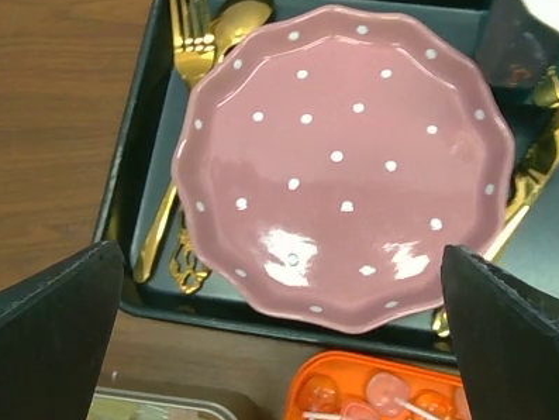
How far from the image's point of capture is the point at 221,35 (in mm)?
356

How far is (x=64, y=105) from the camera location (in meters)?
0.373

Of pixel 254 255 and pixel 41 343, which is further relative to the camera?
pixel 254 255

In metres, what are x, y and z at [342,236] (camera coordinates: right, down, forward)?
(0.037, 0.015, 0.321)

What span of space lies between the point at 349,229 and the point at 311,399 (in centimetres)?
9.6

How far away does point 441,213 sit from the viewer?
31.5 cm

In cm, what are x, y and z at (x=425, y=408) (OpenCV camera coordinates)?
(7.9, 10.6, 30.0)

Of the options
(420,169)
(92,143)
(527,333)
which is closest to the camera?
(527,333)

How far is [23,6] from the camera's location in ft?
1.293

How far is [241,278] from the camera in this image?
1.035 ft

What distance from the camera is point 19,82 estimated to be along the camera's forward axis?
1.249 ft

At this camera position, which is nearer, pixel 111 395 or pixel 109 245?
pixel 109 245

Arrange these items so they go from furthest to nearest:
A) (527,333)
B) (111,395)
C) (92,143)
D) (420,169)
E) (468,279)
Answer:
(92,143)
(420,169)
(111,395)
(468,279)
(527,333)

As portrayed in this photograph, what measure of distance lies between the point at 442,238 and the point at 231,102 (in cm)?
15.3

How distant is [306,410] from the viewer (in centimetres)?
30.7

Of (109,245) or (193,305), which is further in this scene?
(193,305)

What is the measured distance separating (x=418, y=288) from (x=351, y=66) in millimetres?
143

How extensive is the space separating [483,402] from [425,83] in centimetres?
25.3

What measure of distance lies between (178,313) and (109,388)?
0.051 meters

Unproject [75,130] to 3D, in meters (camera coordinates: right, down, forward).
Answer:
(-0.135, -0.053, 0.368)

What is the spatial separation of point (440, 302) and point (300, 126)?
13.2 centimetres

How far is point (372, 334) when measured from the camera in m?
0.305

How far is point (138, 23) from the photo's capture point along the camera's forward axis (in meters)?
0.379
